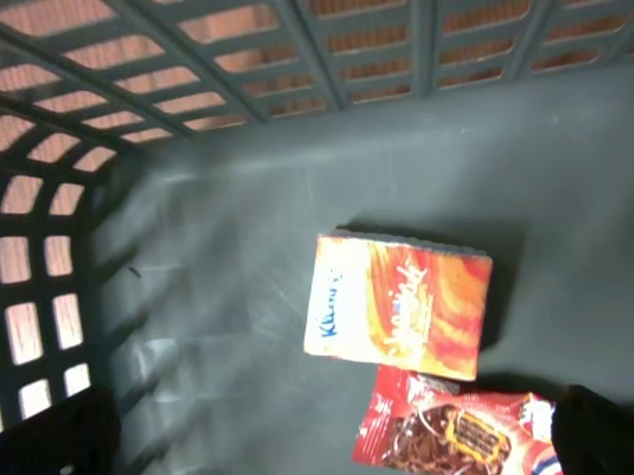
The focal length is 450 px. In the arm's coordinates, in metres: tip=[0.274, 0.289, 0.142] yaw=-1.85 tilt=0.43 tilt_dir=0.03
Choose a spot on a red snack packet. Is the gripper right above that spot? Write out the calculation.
Red snack packet: at (472, 438)
Where the gripper would land: (363, 320)
Gap right in the picture ≈ 0.048 m
Gap up in the picture ≈ -0.053 m
Picture right, in the arm's axes = (cos(yaw), sin(yaw)) = (cos(-1.85), sin(-1.85)) = (-0.276, -0.961)
Picture up, in the arm's axes = (-sin(yaw), cos(yaw)) = (0.961, -0.276)
Move = gap right * picture right + gap up * picture up = 0.048 * (-0.276, -0.961) + (-0.053) * (0.961, -0.276) = (-0.064, -0.032) m
New position = tip + move = (0.274, 0.289) + (-0.064, -0.032) = (0.210, 0.257) m
Distance to move = sqrt((-0.064)^2 + (-0.032)^2) = 0.072 m
Lined up (within 0.02 m)? 0.072 >= 0.02, so no
